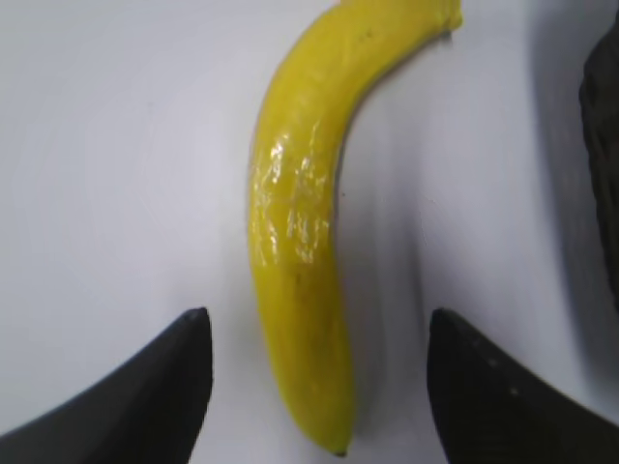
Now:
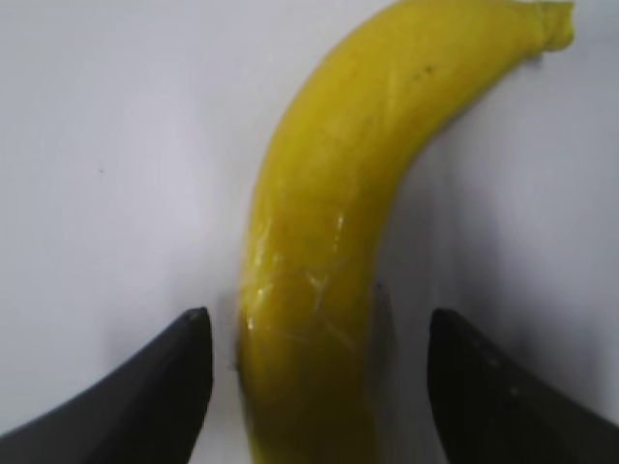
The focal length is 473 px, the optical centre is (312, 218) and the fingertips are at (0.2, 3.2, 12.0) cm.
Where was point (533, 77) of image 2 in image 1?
[445, 57]
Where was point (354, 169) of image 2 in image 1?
[323, 102]
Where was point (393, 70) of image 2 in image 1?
[347, 33]
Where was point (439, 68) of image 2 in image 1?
[376, 34]
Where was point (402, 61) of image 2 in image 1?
[353, 27]
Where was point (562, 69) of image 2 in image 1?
[465, 52]
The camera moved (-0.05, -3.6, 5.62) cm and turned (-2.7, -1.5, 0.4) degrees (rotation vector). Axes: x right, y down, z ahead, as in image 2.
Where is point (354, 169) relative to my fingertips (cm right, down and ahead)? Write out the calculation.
Match in image 1: (323, 102)
Lens distortion: small
Without the rotation = (323, 102) rotated by (2.7, 1.5, -0.4) degrees = (335, 78)
Disparity in y = 78 - 169 = -91 px
Pixels from centre = 78 - 218 = -140 px
Depth = (focal length * move down - pixels from centre * move ahead) / disparity = (473 * (-3.6) - (-140) * 5.62) / (-91) = (-1702.8 - (-786.8)) / (-91) = -916 / (-91) = 10.1 cm
Right of the camera = (x - centre x) * depth / focal length = (354 - 312) * 10.1 / 473 = 0.9 cm
Down from the camera = (y - centre y) * depth / focal length = (169 - 218) * 10.1 / 473 = -1.0 cm
Offset = (right, down, depth) - fingertips = (0.9, -1.0, 10.1) - (0.2, 3.2, 12.0) = (0.7, -4.2, -1.9) cm
Is that point where the fingertips would close? no
